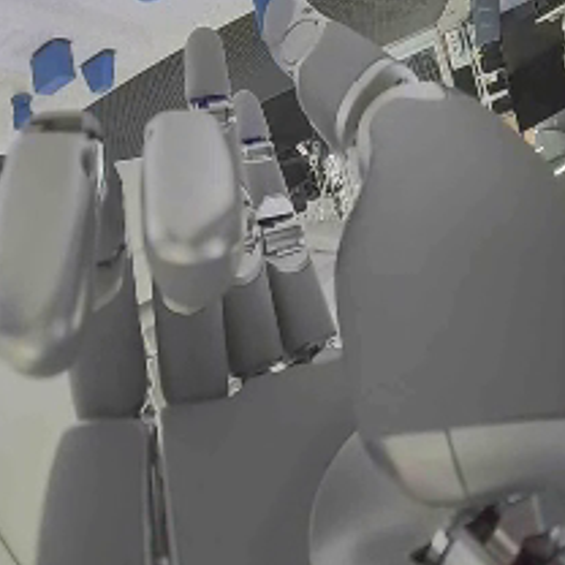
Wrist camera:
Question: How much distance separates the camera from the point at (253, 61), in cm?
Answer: Roughly 34.7 cm.

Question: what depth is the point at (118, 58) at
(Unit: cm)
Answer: Roughly 21.4 cm.

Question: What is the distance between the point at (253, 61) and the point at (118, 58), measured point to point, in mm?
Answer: Roughly 171 mm.

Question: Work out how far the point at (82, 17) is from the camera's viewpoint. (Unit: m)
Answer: Roughly 0.149 m.

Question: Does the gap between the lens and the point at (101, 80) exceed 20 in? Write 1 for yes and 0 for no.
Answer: 0

